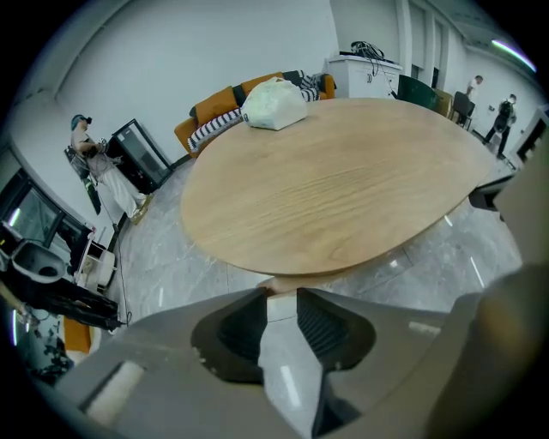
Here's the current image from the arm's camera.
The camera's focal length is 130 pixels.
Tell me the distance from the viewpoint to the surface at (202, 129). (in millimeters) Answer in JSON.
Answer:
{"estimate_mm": 1023}
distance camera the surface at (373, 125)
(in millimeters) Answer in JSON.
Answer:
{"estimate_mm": 172}
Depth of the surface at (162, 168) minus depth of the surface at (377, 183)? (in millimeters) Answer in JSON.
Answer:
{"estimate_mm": 1397}
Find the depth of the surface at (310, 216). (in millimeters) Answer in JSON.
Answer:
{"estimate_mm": 103}
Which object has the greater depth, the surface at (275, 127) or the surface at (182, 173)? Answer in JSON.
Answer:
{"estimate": "surface at (182, 173)"}
